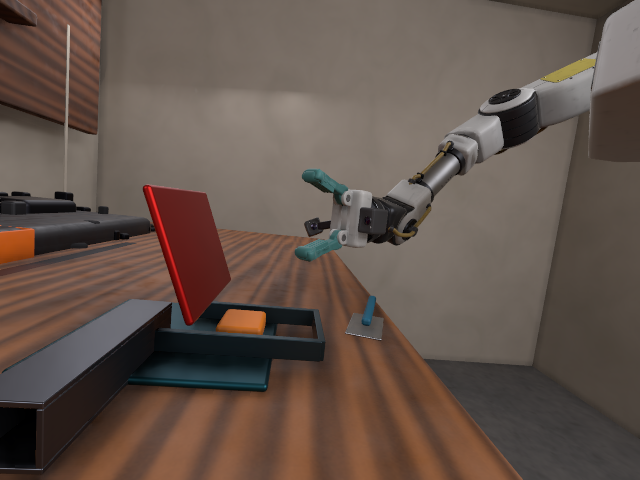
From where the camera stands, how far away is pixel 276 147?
209.8cm

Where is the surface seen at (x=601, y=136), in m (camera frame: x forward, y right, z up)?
(0.438, 0.396, 0.146)

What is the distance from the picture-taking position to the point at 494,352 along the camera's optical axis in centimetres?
239.1

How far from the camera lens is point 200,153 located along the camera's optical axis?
2065mm

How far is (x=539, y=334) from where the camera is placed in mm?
2389

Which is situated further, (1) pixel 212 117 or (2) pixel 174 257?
(1) pixel 212 117

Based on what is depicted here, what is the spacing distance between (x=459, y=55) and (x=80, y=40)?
224.4 centimetres

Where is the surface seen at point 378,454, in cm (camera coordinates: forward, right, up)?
(22.0, 4.1, -15.2)

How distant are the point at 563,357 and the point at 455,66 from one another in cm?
215.0

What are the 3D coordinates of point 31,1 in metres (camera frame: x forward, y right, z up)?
(1.276, -1.185, 0.979)

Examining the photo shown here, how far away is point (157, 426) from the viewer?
22.4 cm

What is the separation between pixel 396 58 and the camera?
6.865ft

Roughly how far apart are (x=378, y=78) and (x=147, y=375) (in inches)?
88.88

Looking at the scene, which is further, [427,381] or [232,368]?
[427,381]

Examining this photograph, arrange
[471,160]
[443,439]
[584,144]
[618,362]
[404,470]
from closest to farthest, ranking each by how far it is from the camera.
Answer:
[404,470] < [443,439] < [471,160] < [618,362] < [584,144]

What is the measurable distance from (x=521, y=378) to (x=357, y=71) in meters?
2.42

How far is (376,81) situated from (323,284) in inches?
73.56

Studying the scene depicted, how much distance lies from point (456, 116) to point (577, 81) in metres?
1.83

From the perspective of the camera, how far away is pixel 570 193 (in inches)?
88.14

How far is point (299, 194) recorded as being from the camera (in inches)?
84.43

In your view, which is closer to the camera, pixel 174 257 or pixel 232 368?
pixel 174 257

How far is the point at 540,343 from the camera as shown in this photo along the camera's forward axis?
7.779ft

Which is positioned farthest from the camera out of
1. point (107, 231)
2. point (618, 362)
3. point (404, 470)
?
point (618, 362)
